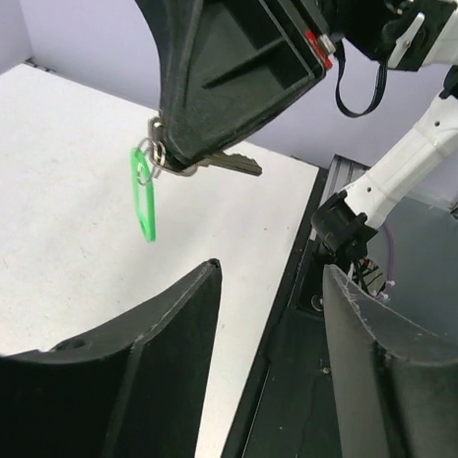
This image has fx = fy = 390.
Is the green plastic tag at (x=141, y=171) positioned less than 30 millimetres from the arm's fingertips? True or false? false
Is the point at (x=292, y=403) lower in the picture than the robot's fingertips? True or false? True.
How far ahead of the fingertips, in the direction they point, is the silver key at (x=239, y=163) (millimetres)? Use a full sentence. To be level with the silver key at (x=239, y=163), the gripper must still advance 46 millimetres.
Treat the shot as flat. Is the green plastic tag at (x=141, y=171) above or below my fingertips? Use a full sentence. In the shot, the green plastic tag at (x=141, y=171) is above the fingertips.
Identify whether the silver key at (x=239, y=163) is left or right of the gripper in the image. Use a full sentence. In the photo, the silver key at (x=239, y=163) is found to the left of the gripper.
